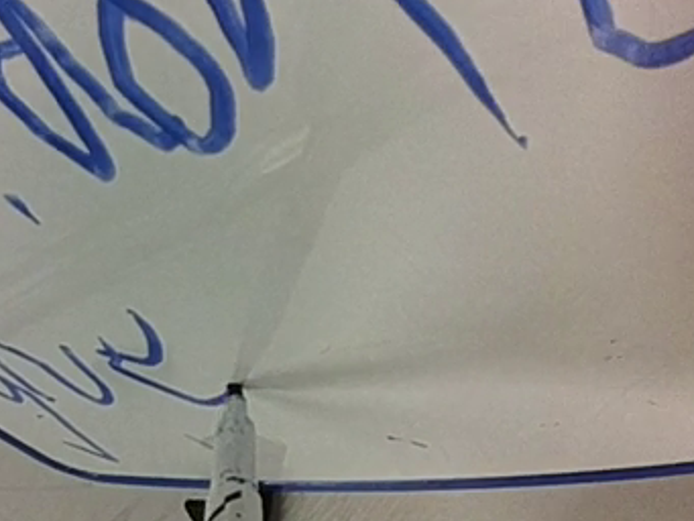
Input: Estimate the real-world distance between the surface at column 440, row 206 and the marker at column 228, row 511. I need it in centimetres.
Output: A string stretched from the surface at column 440, row 206 to the marker at column 228, row 511 would measure 6.1cm.
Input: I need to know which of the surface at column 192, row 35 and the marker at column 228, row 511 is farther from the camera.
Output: Ranking the surface at column 192, row 35 and the marker at column 228, row 511 by depth, the farther comes out as the marker at column 228, row 511.
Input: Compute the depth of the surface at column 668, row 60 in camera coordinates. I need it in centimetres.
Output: Seen from the camera, the surface at column 668, row 60 lies at a depth of 6.9cm.
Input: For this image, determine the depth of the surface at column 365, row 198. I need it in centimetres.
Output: The z-distance from the camera to the surface at column 365, row 198 is 9.4cm.
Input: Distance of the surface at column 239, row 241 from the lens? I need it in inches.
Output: From the viewpoint of this photo, the surface at column 239, row 241 is 4.2in away.
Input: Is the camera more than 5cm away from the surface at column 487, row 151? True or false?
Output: True.
